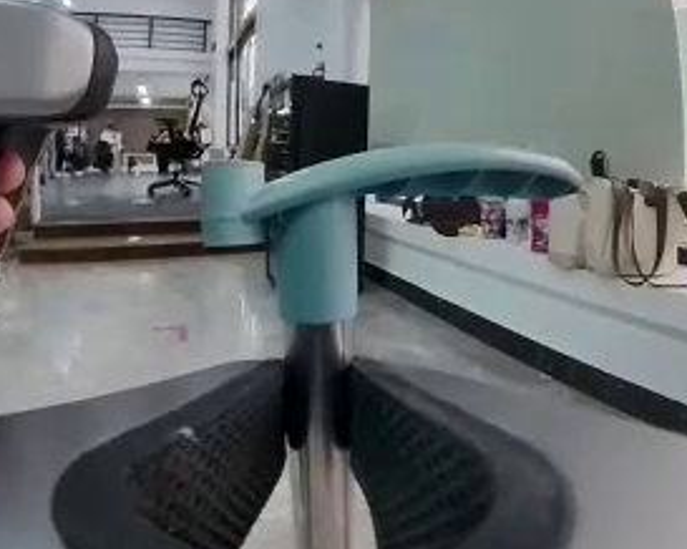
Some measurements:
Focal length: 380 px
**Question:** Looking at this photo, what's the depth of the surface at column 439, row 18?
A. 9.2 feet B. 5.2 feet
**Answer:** B

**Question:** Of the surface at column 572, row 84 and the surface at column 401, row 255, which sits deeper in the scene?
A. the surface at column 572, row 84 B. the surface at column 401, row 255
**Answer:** B

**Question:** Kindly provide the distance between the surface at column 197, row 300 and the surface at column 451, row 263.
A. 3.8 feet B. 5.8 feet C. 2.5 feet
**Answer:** A

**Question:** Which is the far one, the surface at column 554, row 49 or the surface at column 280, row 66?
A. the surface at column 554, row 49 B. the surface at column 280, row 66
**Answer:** B

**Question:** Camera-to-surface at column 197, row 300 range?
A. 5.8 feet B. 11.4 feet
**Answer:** A

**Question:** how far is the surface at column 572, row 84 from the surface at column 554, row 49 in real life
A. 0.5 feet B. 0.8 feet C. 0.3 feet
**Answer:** A

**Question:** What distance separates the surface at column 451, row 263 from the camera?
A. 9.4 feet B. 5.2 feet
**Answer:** B

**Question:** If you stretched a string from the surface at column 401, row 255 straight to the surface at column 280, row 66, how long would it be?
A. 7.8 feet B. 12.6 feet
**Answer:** A

